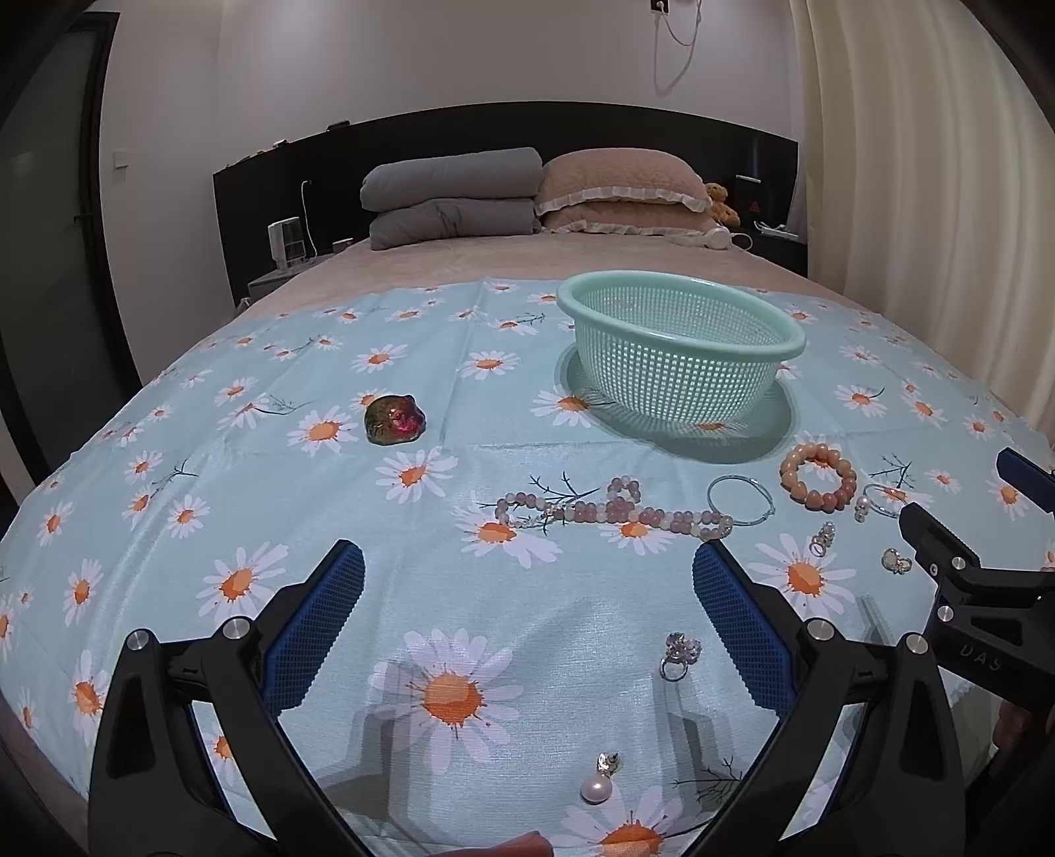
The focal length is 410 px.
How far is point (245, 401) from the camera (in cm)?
34.7
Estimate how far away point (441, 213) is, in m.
1.224
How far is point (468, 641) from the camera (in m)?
0.156
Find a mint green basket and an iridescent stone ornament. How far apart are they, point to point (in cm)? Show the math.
Mint green basket: at (683, 317), depth ≈ 38.8 cm
Iridescent stone ornament: at (396, 419), depth ≈ 28.4 cm
Difference in the image plane ≈ 27.9 cm
Depth difference = 38.8 − 28.4 = 10.4 cm
Total distance = √(difference in the image plane² + depth difference²) = √(27.9² + 10.4²) = 29.8 cm
